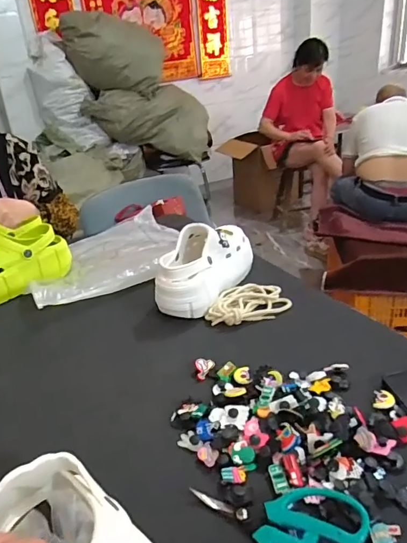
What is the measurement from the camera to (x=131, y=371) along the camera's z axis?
589 mm

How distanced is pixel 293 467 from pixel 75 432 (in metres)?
0.25

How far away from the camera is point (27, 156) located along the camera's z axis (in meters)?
1.14

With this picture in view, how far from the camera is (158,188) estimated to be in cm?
161.5

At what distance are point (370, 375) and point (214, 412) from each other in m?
0.20

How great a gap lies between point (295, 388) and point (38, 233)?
1.984 feet

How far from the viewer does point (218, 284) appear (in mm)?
716

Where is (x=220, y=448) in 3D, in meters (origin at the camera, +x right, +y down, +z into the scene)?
(0.018, 0.183, 0.440)

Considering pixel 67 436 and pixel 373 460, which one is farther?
pixel 67 436

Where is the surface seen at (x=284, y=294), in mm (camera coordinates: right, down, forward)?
(136, 38, 716)

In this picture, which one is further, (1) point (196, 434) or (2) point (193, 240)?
(2) point (193, 240)

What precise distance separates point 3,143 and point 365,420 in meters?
1.07

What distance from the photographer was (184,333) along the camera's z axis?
2.135 feet

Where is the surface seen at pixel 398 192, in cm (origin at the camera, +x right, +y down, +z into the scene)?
(84.9, -34.1, 185.6)

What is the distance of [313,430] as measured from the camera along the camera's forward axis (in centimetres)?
44.3

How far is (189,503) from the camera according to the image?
401mm

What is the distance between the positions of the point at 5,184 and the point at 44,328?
572 mm

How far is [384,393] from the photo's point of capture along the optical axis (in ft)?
1.61

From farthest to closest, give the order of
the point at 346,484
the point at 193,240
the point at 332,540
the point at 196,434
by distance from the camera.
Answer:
the point at 193,240, the point at 196,434, the point at 346,484, the point at 332,540

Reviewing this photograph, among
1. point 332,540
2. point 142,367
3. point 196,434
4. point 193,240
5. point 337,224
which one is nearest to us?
point 332,540

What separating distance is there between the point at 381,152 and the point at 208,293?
159.5cm

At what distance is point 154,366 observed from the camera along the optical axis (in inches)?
23.20

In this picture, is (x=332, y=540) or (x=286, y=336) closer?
(x=332, y=540)
